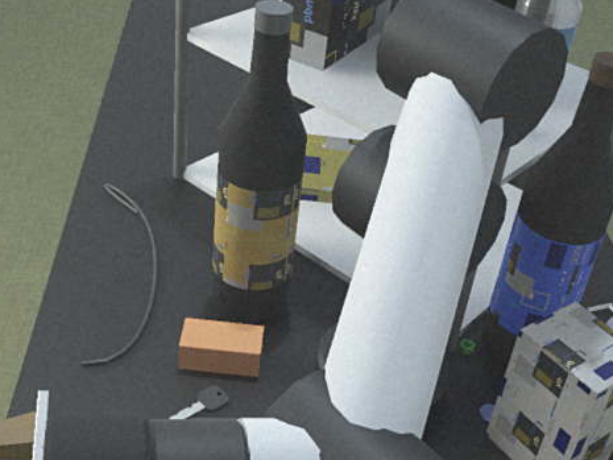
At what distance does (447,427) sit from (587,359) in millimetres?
149

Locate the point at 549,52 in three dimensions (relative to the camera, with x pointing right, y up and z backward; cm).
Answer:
(16.2, 11.9, -57.2)

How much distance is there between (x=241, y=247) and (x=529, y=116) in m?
0.290

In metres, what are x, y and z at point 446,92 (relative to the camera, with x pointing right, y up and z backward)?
(0.092, 0.090, -0.565)

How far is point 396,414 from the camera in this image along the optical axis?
51.5 cm

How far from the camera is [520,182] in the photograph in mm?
1073

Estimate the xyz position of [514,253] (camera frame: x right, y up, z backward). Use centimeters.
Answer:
(18.2, -2.1, -75.7)

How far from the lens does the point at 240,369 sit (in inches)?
30.11

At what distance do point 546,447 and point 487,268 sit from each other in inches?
10.43

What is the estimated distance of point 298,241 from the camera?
0.919 metres

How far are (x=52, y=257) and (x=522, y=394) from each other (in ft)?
4.332

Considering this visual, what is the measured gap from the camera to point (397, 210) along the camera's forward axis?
550 millimetres

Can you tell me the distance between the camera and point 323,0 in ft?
2.685

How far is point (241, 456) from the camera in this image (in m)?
0.490

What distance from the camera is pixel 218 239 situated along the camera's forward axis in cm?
79.0

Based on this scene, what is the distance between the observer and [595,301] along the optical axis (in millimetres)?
902
